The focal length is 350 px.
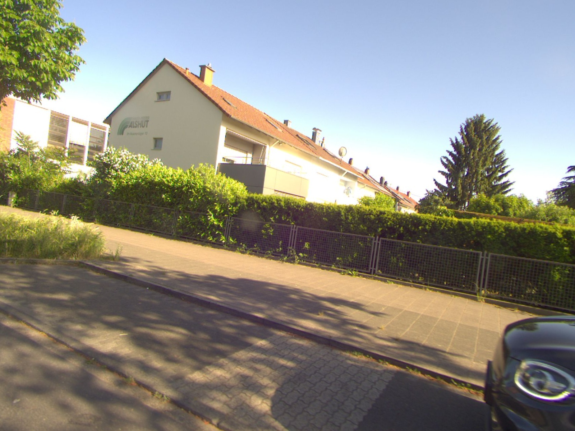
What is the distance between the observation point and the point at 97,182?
15.5 meters

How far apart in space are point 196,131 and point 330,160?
1276 cm

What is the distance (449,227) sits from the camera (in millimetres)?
8535

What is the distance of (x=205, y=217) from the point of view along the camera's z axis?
1236 cm

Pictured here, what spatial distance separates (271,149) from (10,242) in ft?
54.5

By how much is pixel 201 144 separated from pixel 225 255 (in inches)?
401

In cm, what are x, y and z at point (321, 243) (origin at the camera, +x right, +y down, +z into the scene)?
(100, 80, 1032)

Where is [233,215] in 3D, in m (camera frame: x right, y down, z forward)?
(-1.81, 0.01, 11.80)

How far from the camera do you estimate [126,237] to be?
11972mm

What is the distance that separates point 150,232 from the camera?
1356 centimetres

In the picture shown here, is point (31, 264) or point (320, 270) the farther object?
point (320, 270)

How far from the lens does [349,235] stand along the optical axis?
381 inches

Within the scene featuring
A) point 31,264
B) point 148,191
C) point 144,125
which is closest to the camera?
point 31,264

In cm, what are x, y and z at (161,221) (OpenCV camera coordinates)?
(-473, 23, 1344)

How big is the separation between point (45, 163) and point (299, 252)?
14.4 m

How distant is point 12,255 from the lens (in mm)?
6818

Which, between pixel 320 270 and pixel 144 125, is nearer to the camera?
pixel 320 270

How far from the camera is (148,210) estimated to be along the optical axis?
14.0m

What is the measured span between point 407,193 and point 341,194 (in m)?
45.3

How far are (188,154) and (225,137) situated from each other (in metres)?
2.26

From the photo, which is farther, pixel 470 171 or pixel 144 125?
pixel 470 171

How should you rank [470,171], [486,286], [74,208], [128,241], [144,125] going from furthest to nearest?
[470,171], [144,125], [74,208], [128,241], [486,286]

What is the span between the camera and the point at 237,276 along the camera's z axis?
755 cm
